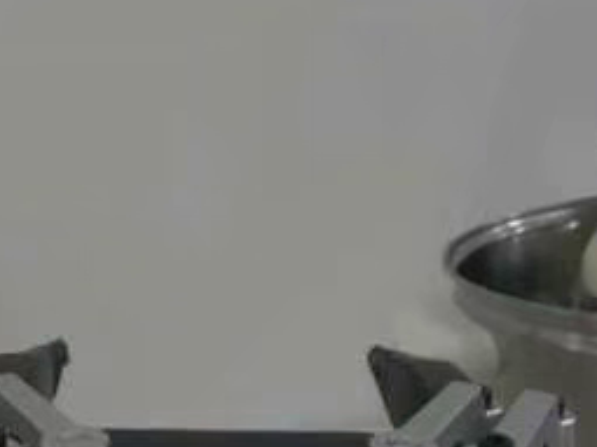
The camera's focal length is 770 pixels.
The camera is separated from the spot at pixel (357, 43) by 66.1 centimetres.
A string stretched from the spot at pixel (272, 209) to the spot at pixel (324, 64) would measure 13.3 centimetres.
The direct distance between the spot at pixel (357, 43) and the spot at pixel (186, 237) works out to 22.4 centimetres.
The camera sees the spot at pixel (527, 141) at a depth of 69.4 centimetres.
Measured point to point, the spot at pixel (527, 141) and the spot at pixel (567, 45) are 8.7 centimetres apart.
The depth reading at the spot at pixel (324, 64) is 66.2 centimetres.
